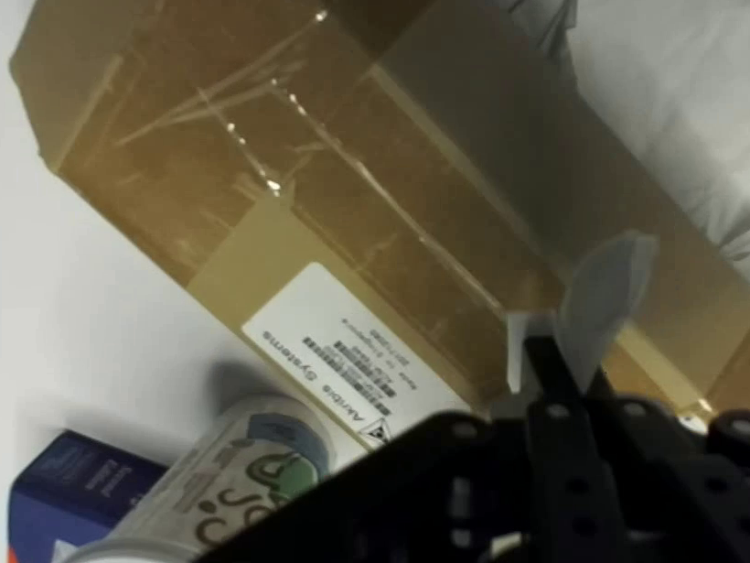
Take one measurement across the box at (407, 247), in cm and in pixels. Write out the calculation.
True size ≈ 13.3 cm
Endpoints: (292, 376), (560, 78)
Size in the image = sqrt((560 - 292)^2 + (376 - 78)^2) = 401 px
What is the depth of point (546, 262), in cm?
18.6
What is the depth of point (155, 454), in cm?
34.0
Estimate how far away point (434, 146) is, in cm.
17.7
